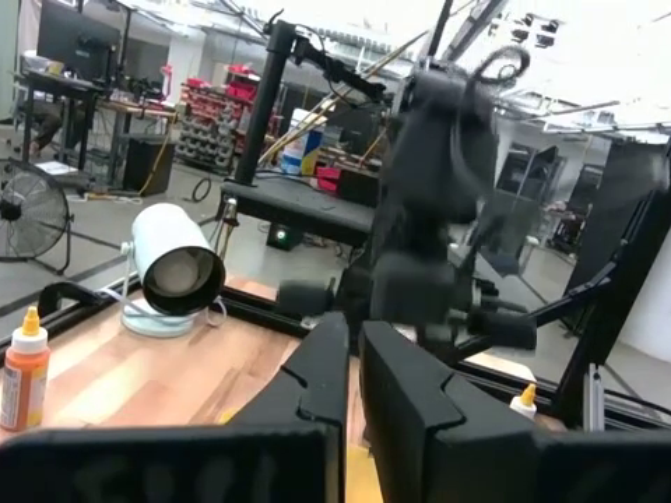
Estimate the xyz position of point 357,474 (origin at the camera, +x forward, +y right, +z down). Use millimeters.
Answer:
(523, 25, 259)

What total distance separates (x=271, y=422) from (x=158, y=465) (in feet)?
0.075

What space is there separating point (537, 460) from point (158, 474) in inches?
1.23

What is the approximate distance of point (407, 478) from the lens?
7.0cm

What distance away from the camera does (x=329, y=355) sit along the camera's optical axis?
0.260 feet

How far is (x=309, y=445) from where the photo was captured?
0.034 metres

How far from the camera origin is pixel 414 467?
67 millimetres

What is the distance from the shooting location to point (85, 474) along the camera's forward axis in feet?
0.110

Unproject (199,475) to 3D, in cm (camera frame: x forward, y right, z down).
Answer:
(3.4, -1.1, 1.7)

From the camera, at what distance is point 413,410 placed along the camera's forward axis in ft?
0.217

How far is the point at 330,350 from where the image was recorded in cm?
8.2

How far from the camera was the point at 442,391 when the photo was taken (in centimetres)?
6.8

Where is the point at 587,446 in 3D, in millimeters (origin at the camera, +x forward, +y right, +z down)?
(36, 20, 15)

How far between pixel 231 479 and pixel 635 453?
3.2 cm

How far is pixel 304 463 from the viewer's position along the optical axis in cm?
3.4
